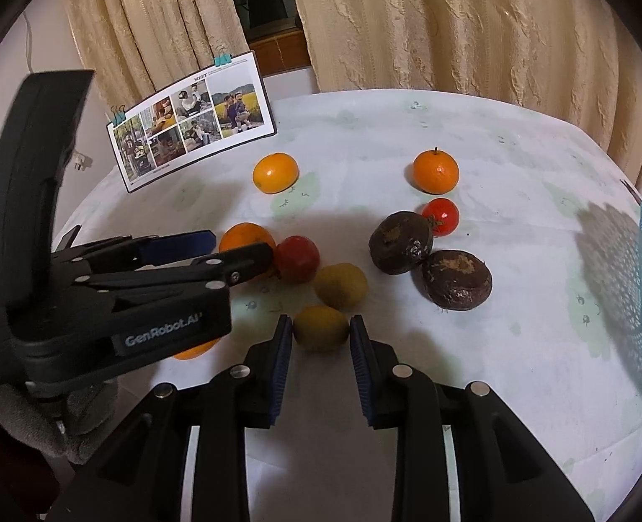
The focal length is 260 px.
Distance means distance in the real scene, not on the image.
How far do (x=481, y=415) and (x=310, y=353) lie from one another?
0.094 m

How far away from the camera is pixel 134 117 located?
0.294 m

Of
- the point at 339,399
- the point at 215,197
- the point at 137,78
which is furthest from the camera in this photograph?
the point at 137,78

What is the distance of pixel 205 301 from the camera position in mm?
74

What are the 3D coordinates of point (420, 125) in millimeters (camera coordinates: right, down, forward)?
(129, -176, 282)

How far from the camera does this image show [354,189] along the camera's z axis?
216 mm

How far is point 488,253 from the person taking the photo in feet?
0.478

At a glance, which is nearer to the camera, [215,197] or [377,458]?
[377,458]

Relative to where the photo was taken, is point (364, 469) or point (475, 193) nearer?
point (364, 469)

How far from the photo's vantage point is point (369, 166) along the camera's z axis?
23.6 cm

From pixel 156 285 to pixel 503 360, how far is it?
16.0 cm

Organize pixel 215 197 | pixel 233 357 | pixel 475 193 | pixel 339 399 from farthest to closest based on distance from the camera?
pixel 215 197 → pixel 475 193 → pixel 233 357 → pixel 339 399

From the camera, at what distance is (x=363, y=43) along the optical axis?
438 millimetres

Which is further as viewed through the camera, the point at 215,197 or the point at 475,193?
the point at 215,197

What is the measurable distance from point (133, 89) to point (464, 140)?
3.082ft

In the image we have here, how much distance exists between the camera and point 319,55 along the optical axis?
0.458 meters

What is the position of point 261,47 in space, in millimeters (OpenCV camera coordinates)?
(-164, -592, 519)

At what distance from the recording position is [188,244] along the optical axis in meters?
0.162

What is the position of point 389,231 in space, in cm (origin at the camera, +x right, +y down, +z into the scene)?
(4.0, -1.8, 14.7)

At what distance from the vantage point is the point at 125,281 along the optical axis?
0.069m

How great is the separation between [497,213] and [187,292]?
8.26 inches

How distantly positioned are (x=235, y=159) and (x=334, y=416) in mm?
320

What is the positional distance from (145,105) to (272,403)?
457 mm
